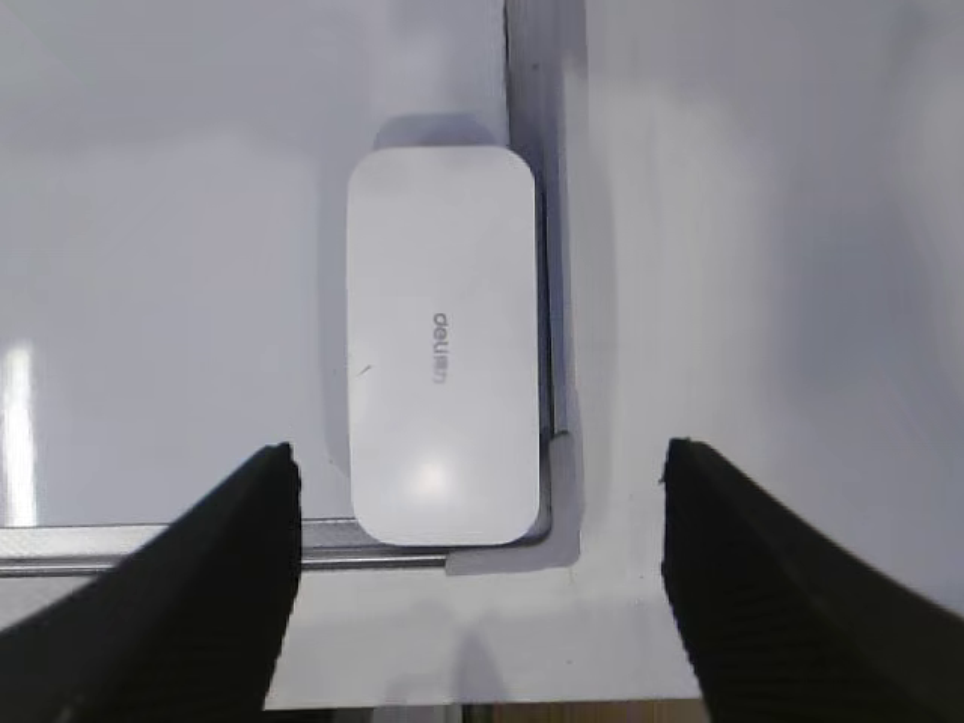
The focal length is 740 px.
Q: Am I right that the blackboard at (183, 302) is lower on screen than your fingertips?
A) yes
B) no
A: B
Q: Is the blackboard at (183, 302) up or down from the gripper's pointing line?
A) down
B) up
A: A
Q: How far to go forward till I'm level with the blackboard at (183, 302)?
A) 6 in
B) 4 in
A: A
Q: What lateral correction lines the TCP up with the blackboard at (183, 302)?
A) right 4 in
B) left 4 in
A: B
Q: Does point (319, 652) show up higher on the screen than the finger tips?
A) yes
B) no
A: B
